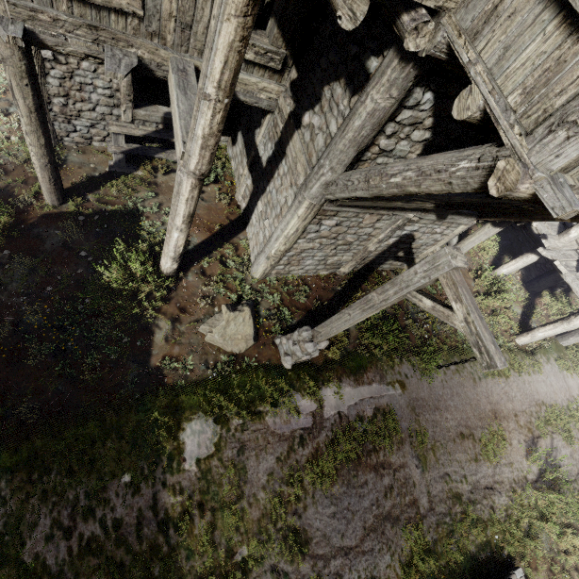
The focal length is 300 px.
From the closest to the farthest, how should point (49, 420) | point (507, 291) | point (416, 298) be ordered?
point (416, 298), point (49, 420), point (507, 291)

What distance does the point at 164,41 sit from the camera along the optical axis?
17.0 feet

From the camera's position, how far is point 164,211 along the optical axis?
27.2 ft

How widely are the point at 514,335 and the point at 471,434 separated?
4.67 meters

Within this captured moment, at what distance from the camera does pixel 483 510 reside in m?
7.38

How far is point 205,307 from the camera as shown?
24.4 ft

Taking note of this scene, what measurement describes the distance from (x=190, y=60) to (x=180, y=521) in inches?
329

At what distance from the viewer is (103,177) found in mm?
8473

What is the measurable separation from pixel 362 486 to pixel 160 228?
26.2 ft

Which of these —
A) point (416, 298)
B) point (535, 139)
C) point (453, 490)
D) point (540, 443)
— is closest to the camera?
point (535, 139)

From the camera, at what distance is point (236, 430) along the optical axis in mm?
6301

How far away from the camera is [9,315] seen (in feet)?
20.9

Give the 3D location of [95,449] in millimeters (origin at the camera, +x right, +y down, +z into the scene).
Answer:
(-3593, 2961, 5534)

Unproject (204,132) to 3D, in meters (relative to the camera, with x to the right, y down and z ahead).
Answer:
(-1.15, -2.11, 4.04)

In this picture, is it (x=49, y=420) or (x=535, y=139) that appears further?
(x=49, y=420)

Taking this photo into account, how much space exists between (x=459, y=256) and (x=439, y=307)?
2.28ft

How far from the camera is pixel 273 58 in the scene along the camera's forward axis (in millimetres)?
5702

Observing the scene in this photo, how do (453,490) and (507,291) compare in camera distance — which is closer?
(453,490)

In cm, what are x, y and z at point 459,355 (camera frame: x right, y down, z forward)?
(531, 205, 949)

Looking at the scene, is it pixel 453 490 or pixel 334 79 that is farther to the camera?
pixel 453 490

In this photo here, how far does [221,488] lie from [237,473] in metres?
0.38

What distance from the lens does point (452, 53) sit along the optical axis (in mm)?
3449

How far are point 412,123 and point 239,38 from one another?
9.47ft
